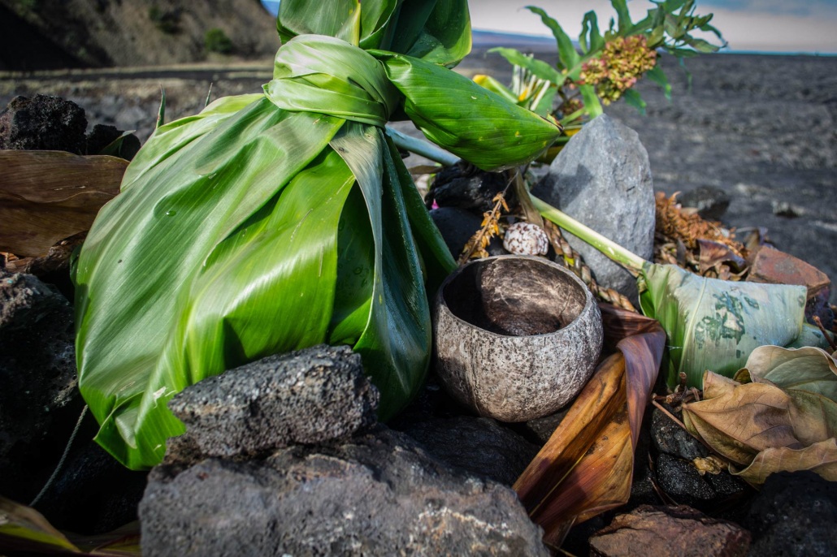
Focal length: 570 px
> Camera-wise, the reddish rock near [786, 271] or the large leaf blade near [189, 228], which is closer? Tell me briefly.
It looks like the large leaf blade is nearer.
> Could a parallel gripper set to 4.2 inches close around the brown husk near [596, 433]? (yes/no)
Yes.
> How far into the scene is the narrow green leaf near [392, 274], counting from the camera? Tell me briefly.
The depth is 15.0 inches.
